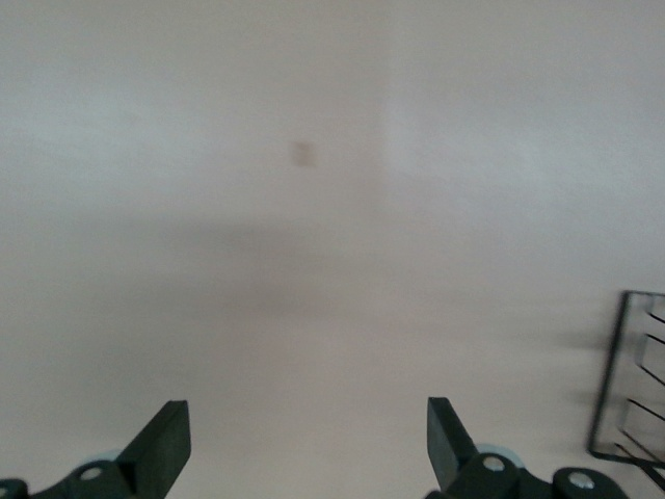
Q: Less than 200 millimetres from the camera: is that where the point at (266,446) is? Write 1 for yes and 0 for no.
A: 0
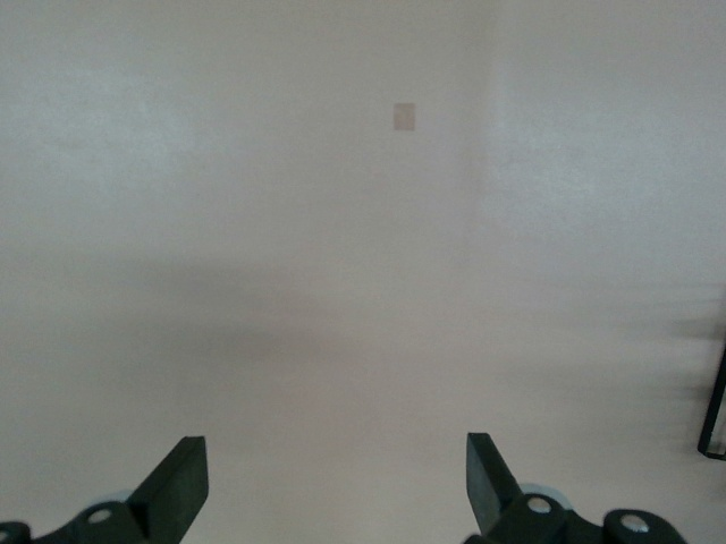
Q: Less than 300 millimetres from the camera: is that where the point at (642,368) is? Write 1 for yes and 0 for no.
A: 0
